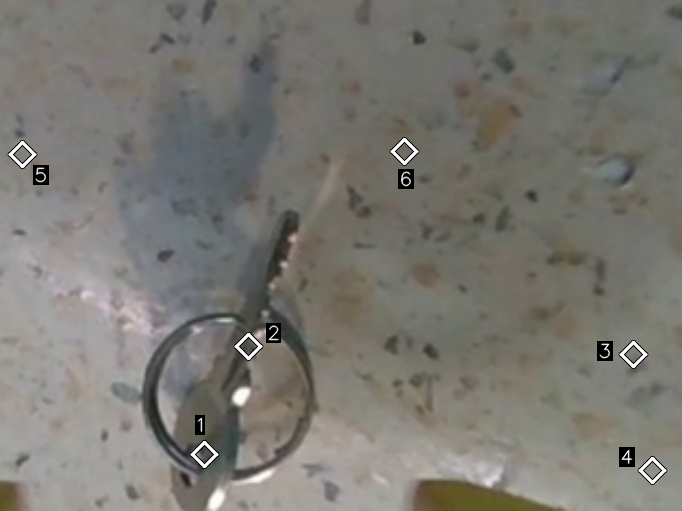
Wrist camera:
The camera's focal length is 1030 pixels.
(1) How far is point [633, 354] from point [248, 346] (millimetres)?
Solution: Roughly 45 mm in a straight line.
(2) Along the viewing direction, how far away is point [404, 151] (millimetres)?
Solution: That's 125 mm.
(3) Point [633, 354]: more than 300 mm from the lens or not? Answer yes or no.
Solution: no
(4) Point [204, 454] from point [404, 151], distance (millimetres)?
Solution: The distance is about 45 mm.
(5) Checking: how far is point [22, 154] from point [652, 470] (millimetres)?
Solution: approx 87 mm
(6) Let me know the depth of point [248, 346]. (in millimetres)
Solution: About 128 mm.
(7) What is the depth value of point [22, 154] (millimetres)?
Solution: Roughly 133 mm.
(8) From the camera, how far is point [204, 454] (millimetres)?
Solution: Around 131 mm.
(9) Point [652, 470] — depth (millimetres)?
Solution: Approximately 130 mm.
